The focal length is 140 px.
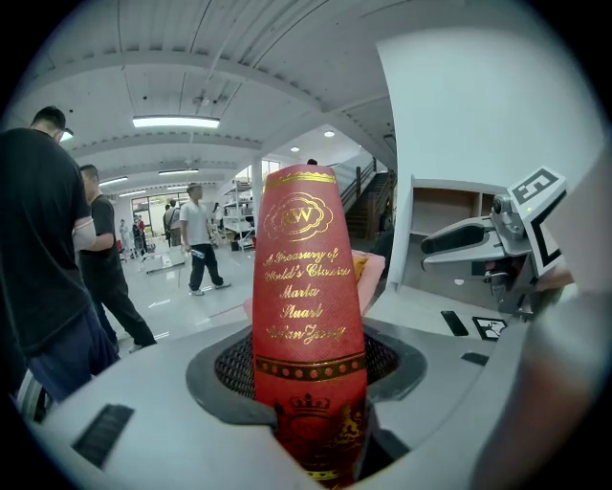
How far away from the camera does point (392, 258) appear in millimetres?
831

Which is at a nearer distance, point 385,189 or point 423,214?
point 423,214

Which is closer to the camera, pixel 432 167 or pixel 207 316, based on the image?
pixel 432 167

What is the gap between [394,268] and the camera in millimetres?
830

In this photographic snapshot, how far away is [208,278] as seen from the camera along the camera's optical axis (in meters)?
2.438

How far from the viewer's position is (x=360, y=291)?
0.755 m

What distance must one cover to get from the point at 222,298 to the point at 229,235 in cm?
335.4

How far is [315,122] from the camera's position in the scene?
204.7cm

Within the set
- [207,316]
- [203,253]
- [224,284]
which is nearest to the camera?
[207,316]

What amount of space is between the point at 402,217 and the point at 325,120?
228.7 centimetres

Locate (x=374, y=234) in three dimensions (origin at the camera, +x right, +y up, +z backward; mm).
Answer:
(1880, 342, -3797)

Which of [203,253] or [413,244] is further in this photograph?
[203,253]

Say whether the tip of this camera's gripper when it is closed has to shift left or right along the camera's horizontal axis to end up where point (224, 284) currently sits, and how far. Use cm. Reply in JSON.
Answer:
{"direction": "left", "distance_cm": 136.3}

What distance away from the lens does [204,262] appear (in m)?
1.779

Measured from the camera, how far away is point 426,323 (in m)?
0.477

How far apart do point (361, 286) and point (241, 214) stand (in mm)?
4051

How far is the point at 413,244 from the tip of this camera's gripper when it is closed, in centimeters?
85.1

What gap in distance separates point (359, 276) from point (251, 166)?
409.0 cm

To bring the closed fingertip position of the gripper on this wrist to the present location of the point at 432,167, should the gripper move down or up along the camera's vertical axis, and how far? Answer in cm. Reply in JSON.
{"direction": "up", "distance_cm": 46.9}

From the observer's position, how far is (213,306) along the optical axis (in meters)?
1.660

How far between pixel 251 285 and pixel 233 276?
22.16 inches

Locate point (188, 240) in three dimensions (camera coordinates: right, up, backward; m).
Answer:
(-1.537, 0.086, -1.592)

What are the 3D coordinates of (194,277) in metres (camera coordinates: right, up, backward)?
(-1.576, -0.420, -1.727)

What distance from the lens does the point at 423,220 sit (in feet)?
2.140

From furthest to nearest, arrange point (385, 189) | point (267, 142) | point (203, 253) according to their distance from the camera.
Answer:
point (385, 189) > point (267, 142) > point (203, 253)

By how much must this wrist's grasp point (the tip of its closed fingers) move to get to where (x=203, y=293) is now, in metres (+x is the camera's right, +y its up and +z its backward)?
(-1.587, -0.652, -1.782)

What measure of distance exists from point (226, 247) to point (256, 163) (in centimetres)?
278.6
